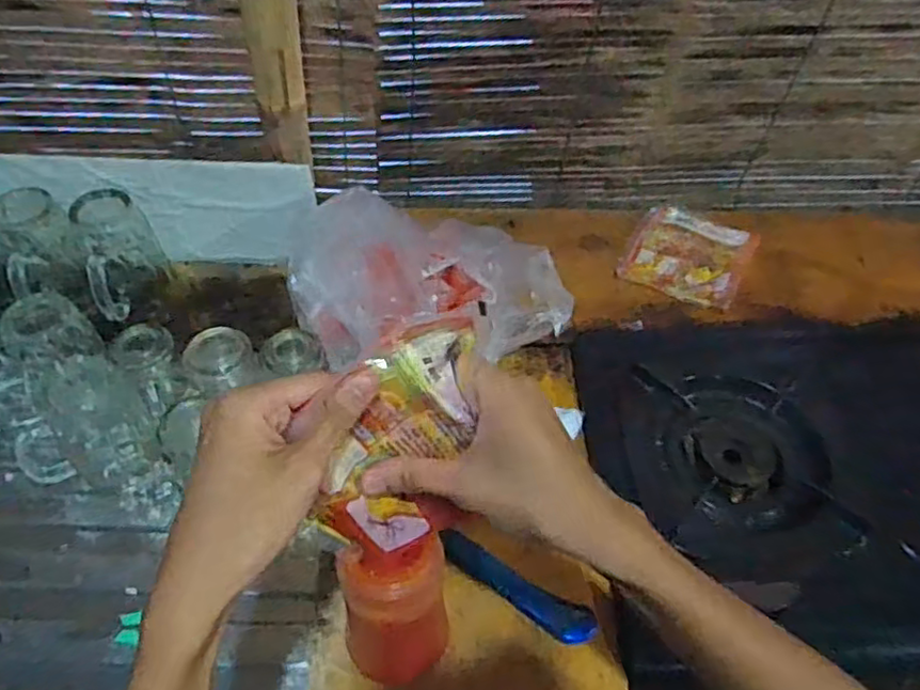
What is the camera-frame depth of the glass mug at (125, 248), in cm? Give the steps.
Edge pixels: (102, 188), (141, 321)
Real span across the line of sight ≈ 14.8 cm
Apparent span = √((141 − 102)² + (321 − 188)²) = 139 px
Focal length ≈ 700 px
Depth = focal length × real span ÷ apparent span = 700 × 14.8 ÷ 139 = 74.5 cm
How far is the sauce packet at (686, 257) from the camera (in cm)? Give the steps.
Edge pixels: (632, 236), (742, 278)
Real span across the line of sight ≈ 14.1 cm
Apparent span = √((742 − 632)² + (278 − 236)²) = 118 px
Depth = focal length × real span ÷ apparent span = 700 × 14.1 ÷ 118 = 83.6 cm
